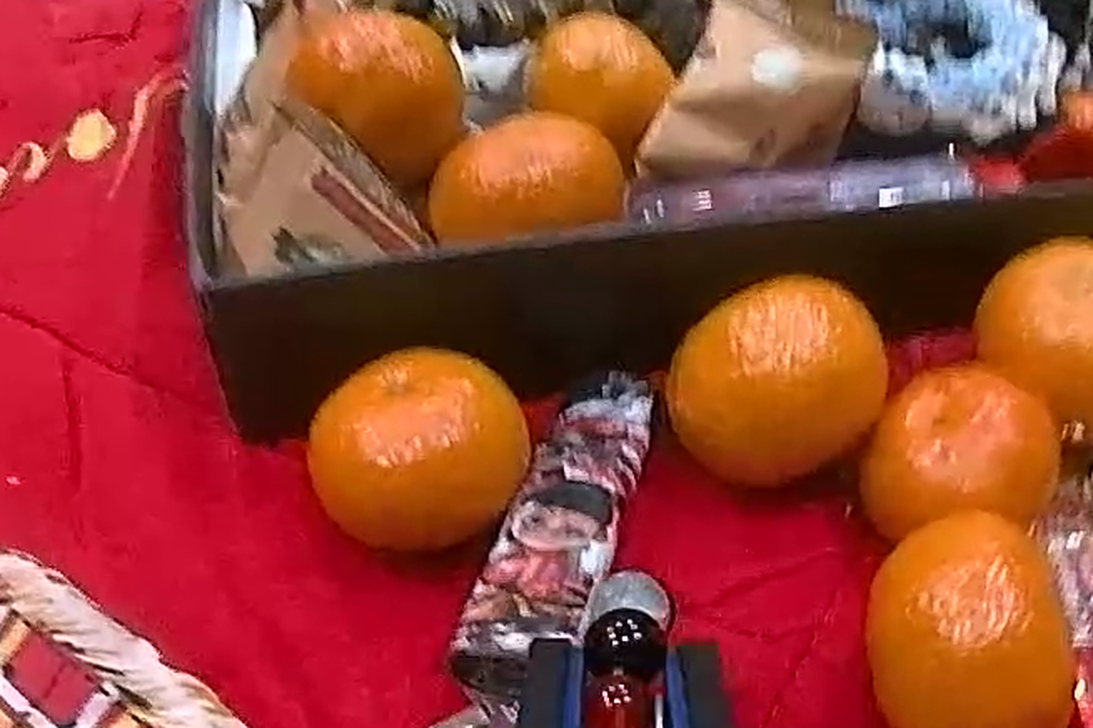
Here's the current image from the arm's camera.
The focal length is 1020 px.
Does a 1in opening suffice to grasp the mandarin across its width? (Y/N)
N
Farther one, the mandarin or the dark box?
the dark box
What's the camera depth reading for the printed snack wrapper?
about 6.5in
